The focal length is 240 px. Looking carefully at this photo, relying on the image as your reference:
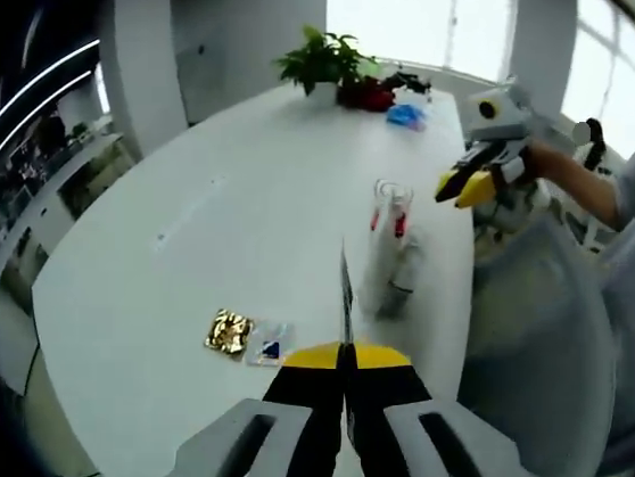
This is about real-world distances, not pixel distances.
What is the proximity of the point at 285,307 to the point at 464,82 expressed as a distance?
7.495 feet

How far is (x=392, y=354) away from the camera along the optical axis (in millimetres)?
87

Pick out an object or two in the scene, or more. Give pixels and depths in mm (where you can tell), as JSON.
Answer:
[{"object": "crumpled gold packet", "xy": [228, 330], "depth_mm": 306}, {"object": "white table", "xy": [236, 208], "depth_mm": 489}, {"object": "green potted plant", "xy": [321, 62], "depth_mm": 780}, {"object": "small clear sachet", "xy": [269, 348]}, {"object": "skincare products", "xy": [390, 251]}]

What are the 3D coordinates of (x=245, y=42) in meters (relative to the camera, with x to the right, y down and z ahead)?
(-0.832, -2.085, 1.868)

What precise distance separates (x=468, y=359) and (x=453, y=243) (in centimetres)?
20.9

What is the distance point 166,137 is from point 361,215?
2.75m

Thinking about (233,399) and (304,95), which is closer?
(233,399)

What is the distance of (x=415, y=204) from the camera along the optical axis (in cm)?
46.3

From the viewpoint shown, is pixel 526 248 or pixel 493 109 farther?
pixel 526 248

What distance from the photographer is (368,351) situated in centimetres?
9.4

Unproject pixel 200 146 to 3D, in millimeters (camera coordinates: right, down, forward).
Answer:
(-438, -338, 774)

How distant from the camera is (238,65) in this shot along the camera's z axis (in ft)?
6.86

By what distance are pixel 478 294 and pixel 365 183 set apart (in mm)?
330

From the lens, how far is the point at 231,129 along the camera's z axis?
0.86 meters

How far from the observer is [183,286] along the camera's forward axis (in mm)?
361

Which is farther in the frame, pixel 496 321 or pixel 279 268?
pixel 279 268

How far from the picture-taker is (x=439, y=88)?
1.64 m

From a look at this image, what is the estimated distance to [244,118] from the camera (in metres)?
0.94
